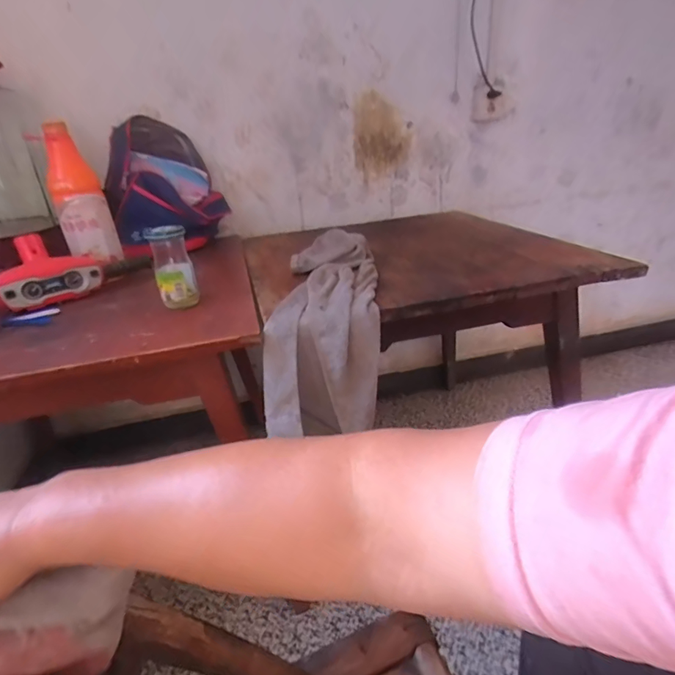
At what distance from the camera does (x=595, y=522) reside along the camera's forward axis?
0.15 meters

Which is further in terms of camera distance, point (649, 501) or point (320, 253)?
point (320, 253)

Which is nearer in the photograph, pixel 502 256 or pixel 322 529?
pixel 322 529

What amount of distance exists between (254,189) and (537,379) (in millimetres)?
1156

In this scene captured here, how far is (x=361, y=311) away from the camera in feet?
2.11

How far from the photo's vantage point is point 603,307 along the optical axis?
1.73 meters

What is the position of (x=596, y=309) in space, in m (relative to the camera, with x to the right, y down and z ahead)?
(1.031, -0.109, 1.736)

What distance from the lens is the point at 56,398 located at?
62.9 centimetres

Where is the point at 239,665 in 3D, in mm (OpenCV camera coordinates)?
(-94, 315, 420)

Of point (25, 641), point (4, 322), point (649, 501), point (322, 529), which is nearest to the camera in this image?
point (649, 501)

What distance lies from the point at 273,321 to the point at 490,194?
1.04m

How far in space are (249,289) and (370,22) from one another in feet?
3.03

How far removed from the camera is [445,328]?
74.6 centimetres

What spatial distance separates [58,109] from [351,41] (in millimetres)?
786

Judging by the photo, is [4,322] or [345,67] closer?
[4,322]

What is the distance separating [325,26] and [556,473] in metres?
1.42

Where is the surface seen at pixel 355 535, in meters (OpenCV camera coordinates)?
(0.009, 0.097, 0.213)

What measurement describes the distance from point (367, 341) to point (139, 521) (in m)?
0.46

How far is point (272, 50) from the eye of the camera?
1.14 metres

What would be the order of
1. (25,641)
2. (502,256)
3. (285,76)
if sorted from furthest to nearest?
(285,76)
(502,256)
(25,641)

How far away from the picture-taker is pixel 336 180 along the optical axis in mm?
1284

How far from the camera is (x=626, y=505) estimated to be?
0.15 m

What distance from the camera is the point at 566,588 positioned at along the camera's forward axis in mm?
156
